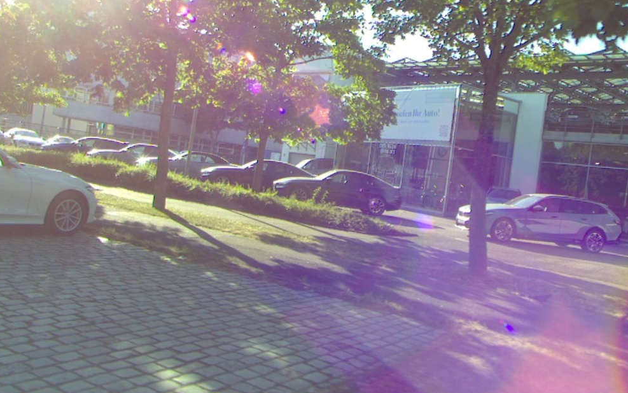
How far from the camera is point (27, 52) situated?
2085 centimetres

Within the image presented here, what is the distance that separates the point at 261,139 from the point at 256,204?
1897 millimetres

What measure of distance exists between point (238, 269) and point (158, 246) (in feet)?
5.30

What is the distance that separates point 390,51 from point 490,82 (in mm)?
1989

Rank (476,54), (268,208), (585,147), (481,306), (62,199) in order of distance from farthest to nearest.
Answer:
(585,147)
(268,208)
(476,54)
(62,199)
(481,306)

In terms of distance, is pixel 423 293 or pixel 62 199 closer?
pixel 423 293

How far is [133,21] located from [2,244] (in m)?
6.69

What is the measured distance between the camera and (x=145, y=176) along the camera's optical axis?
66.1 feet

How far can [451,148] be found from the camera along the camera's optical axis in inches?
1121

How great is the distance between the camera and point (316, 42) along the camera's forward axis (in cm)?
1591

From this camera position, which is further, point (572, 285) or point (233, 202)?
point (233, 202)

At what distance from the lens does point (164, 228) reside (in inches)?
457

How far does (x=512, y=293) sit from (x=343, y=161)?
27.0 metres

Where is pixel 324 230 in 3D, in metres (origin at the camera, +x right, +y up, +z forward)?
(0.27, -0.77, 15.08)

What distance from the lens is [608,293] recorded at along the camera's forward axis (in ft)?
34.7

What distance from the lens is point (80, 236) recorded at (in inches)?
393

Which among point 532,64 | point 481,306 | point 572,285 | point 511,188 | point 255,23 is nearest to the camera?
point 481,306

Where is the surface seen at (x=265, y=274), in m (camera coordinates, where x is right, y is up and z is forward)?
(-0.65, -1.00, 8.49)

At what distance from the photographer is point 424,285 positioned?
29.7 feet

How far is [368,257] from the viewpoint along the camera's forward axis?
1116cm

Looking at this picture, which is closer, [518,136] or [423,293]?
[423,293]

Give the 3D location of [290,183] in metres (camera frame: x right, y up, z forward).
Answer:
(-0.80, 0.44, 22.24)

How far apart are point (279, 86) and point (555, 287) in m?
9.79
